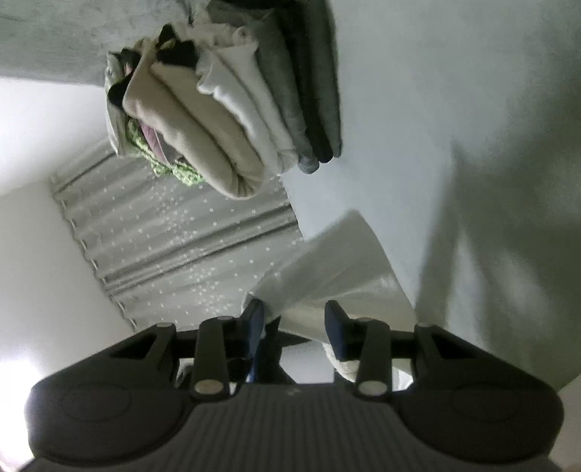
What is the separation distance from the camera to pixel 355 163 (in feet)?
0.98

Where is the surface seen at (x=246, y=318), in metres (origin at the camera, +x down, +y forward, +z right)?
(0.033, 0.108, -0.018)

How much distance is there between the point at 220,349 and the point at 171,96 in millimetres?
216

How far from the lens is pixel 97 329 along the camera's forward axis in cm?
231.3

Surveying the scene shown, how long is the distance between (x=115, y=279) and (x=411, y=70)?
3.12m

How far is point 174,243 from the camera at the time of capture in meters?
2.46

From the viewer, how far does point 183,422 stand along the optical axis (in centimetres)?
4.4

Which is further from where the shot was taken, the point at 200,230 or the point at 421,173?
the point at 200,230

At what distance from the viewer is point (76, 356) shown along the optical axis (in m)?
1.93

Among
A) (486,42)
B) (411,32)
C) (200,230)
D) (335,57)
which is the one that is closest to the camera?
(486,42)

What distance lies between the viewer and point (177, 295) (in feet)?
8.68

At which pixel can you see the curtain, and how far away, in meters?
(183, 253), 2.505 meters

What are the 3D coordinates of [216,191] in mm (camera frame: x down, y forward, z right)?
(-387, 2376, -646)

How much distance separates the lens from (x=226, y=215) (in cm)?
245.2

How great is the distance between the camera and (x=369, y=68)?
171 mm

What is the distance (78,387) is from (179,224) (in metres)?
2.56

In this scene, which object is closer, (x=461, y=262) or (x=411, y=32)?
(x=411, y=32)

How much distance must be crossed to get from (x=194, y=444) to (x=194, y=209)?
251.5cm
